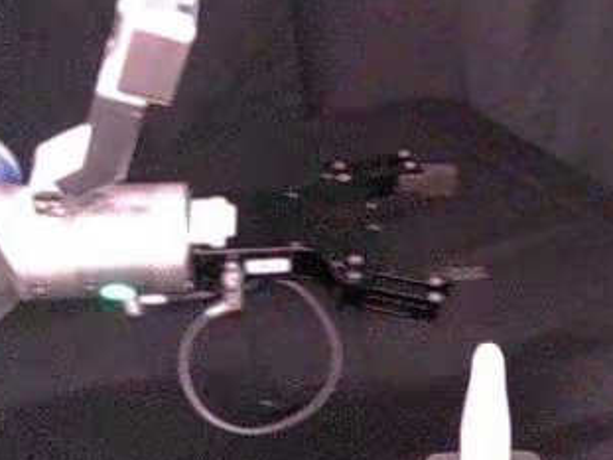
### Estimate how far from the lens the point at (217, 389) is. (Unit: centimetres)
Its depth is about 49.8 centimetres.

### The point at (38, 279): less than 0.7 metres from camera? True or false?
True

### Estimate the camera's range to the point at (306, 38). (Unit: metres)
Roughly 0.843 metres.

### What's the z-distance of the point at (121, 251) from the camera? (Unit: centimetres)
Roughly 39.4 centimetres.

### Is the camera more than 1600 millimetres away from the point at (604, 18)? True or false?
False

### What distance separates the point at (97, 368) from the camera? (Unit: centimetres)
It's about 52.8 centimetres away.

